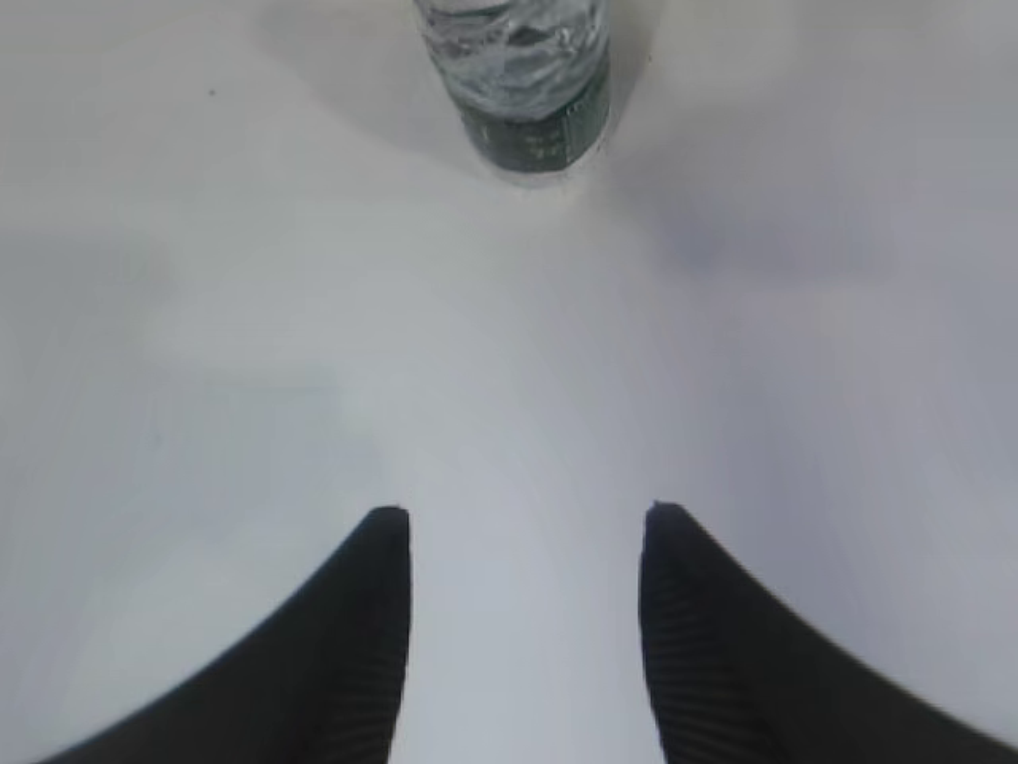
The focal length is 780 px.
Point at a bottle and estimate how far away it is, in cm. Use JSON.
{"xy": [524, 80], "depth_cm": 23.6}
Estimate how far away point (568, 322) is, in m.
0.328
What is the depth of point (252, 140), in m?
0.359
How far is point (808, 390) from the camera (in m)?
0.311
